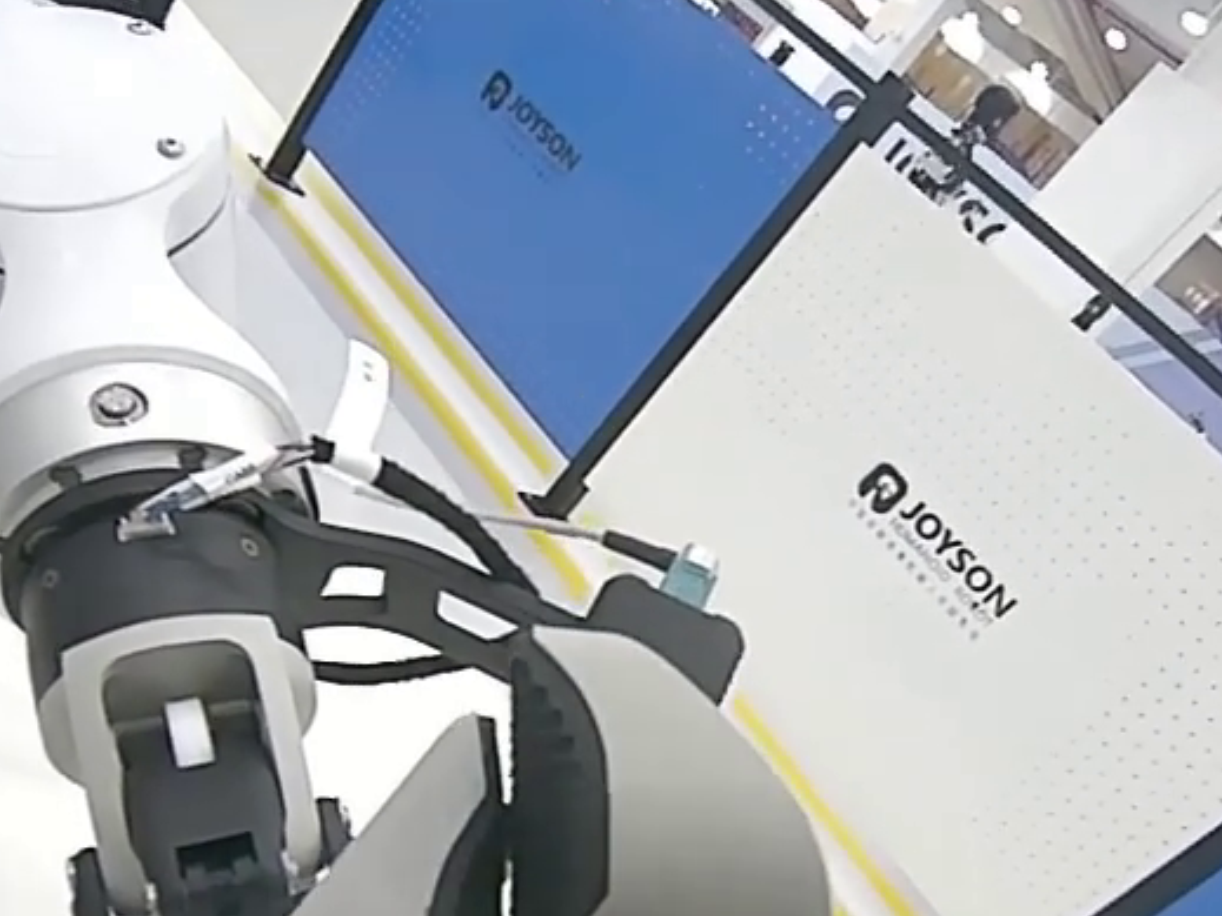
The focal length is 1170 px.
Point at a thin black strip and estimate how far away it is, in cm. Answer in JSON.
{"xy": [881, 104], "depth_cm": 152.7}
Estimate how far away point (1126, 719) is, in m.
1.407
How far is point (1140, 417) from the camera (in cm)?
139.3
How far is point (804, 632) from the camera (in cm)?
159.1
